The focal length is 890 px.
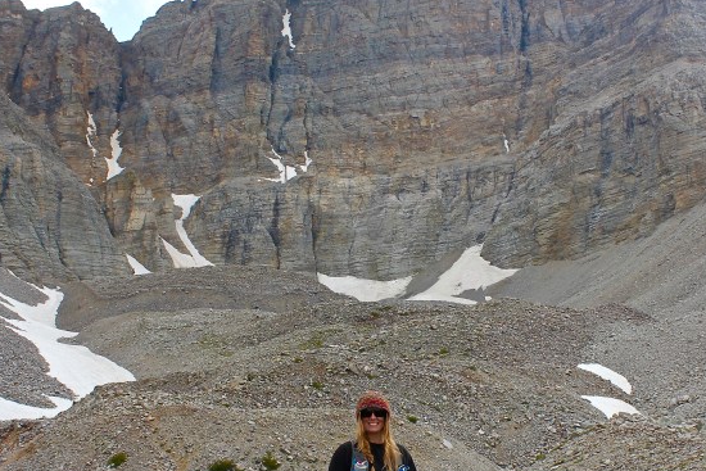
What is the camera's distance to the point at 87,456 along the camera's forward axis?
2377cm

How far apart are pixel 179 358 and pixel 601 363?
2591cm

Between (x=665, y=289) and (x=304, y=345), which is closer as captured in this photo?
(x=304, y=345)

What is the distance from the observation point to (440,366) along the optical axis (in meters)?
34.1

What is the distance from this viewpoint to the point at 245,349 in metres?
50.3

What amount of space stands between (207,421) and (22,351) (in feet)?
95.5

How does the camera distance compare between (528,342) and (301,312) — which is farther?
(301,312)

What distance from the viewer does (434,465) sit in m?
24.1

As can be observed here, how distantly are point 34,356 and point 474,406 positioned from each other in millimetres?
29427

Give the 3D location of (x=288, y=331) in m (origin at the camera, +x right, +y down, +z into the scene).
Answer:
(-3.87, 5.81, 53.14)

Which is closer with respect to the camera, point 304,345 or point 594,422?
point 594,422

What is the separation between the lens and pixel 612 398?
34.1 m

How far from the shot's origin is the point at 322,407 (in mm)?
28350

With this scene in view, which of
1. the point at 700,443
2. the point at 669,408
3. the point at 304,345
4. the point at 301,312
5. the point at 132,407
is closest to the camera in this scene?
the point at 700,443

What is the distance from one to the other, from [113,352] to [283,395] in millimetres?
34776

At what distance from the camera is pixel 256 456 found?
23.1m

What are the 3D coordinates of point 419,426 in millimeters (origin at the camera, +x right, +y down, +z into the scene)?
(2008, 5794, 26459)

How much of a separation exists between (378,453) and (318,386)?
928 inches

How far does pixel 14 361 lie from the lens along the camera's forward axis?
151ft

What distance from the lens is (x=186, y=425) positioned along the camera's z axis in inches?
968

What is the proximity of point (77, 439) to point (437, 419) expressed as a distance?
11.5 m

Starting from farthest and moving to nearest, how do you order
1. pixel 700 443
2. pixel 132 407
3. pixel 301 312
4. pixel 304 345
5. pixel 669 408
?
pixel 301 312 > pixel 304 345 > pixel 669 408 > pixel 132 407 > pixel 700 443

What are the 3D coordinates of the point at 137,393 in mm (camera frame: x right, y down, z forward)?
(-7137, 5271, 29529)
